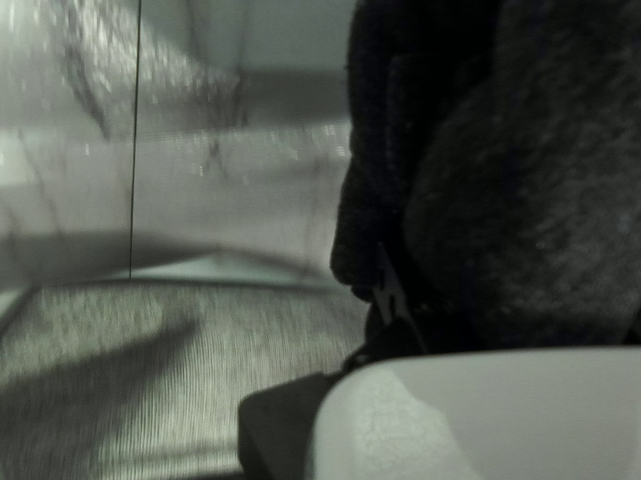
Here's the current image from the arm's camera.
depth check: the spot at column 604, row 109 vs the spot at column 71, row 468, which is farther It's the spot at column 71, row 468.
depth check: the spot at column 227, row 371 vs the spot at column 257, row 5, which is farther It's the spot at column 227, row 371.
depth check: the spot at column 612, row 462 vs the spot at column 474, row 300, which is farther It's the spot at column 474, row 300.
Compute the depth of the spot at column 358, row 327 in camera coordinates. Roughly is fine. Maybe 35 cm.
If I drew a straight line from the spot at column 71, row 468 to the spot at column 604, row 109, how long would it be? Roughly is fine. The distance is about 22 cm.
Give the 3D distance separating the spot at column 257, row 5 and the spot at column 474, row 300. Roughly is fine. Approximately 17 cm.
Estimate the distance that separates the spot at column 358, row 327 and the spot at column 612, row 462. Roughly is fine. Estimated: 28 cm.
